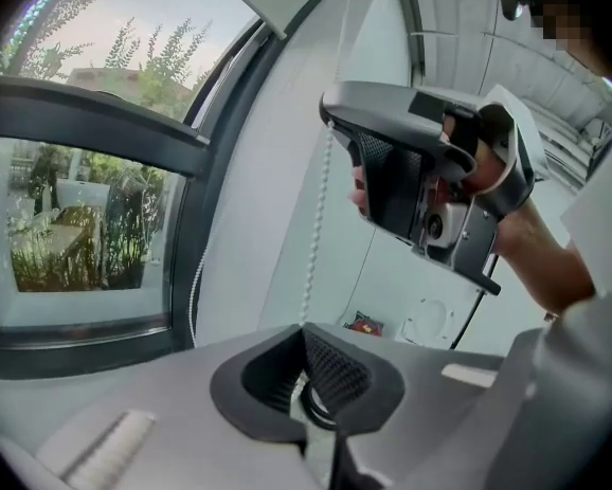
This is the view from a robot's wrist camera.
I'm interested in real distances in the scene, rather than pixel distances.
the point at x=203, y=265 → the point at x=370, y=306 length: 1.399 m
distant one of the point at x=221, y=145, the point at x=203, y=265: The point at x=203, y=265
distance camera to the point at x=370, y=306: 1.354 m
